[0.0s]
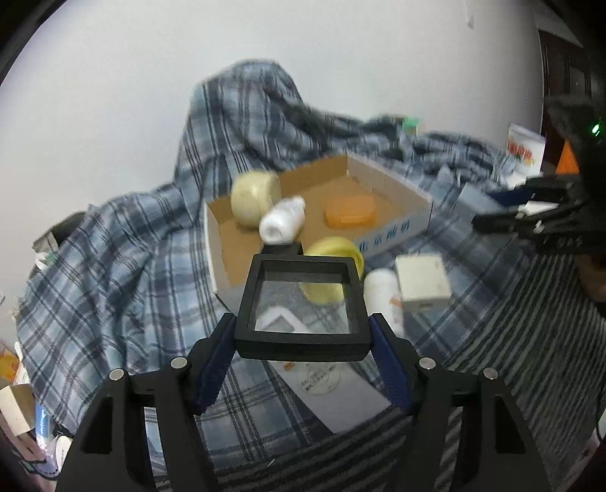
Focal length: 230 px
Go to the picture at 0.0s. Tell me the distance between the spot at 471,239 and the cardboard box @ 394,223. 0.111m.
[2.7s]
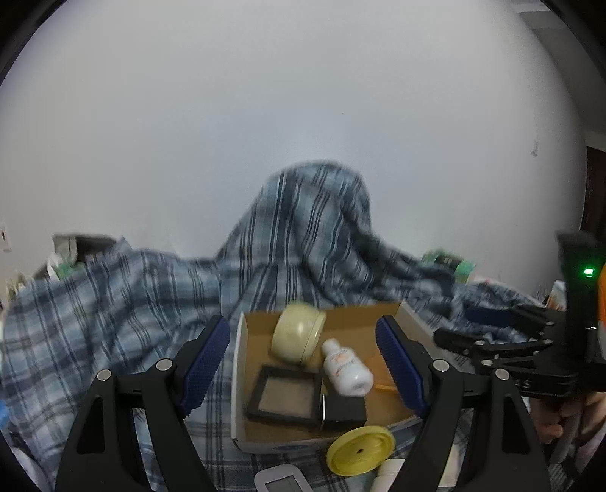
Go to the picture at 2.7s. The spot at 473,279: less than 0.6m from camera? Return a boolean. True
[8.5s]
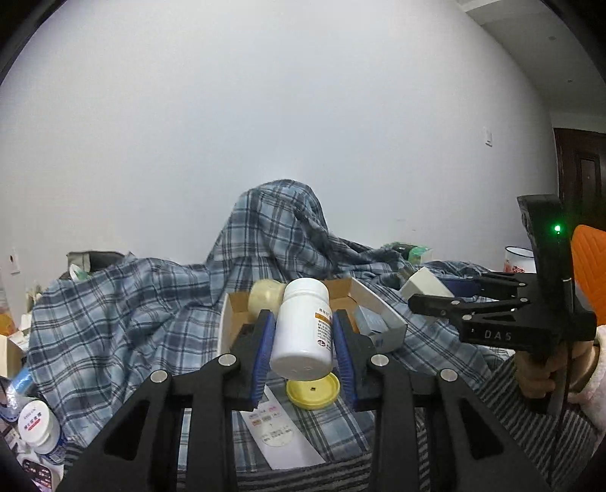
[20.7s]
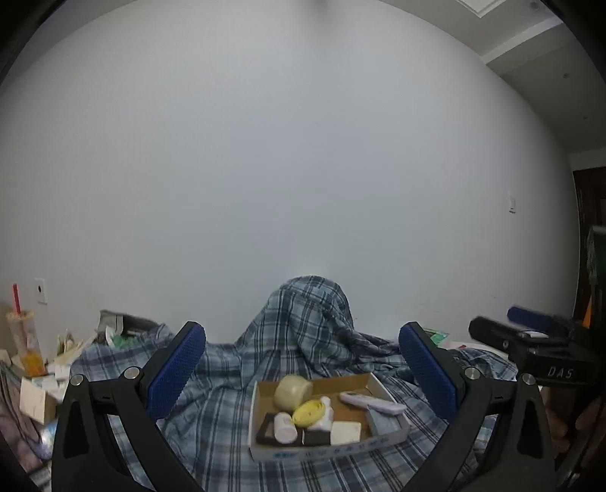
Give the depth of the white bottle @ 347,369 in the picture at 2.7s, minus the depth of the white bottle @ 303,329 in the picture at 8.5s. 0.102m.
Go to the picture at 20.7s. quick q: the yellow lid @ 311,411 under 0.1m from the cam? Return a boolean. False
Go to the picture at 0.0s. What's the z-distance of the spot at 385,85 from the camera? 0.518m.
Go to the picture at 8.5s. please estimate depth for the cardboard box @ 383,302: 0.340m.
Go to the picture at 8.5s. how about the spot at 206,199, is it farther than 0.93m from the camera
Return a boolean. False
